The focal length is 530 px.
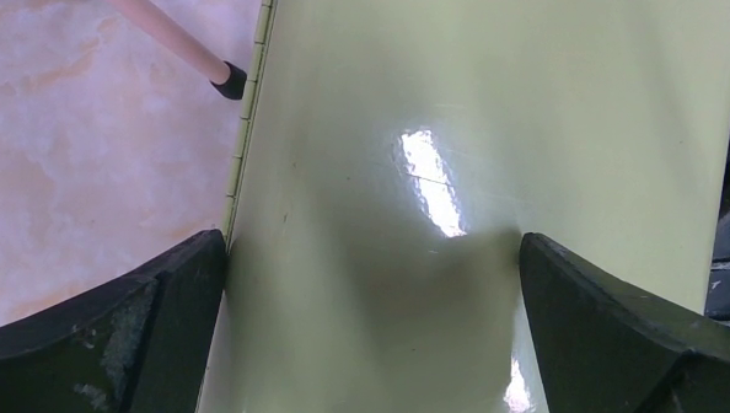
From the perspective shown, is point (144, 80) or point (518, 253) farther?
point (144, 80)

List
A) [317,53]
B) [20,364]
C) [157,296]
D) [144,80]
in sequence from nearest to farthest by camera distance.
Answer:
[20,364] < [157,296] < [317,53] < [144,80]

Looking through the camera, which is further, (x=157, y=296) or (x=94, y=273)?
(x=94, y=273)

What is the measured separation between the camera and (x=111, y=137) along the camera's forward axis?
0.344m

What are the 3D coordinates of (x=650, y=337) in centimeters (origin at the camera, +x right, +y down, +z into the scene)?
(4.3, 2.0, 8.0)

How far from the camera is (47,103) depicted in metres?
0.344

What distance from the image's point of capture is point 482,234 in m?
0.144

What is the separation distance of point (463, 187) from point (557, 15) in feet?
0.185

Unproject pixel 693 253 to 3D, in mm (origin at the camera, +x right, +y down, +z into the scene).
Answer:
(99, 14, 159)

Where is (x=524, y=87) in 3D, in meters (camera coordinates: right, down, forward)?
(0.044, -0.033, 0.145)

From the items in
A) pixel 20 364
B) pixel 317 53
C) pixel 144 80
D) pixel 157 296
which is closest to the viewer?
pixel 20 364

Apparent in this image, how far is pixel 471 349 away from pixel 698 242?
3.10 inches

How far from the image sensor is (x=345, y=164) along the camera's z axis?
5.56 inches

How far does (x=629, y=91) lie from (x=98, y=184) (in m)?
0.315

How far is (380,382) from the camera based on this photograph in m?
0.144

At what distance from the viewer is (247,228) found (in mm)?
148

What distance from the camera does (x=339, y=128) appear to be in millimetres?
141

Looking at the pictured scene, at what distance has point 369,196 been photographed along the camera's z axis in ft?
0.466

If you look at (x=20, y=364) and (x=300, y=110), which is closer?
(x=20, y=364)

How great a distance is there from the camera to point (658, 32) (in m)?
0.153

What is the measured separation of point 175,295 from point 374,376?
5.9 centimetres

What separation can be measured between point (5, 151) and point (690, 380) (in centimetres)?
39.5

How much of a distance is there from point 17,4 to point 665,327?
41.0 cm
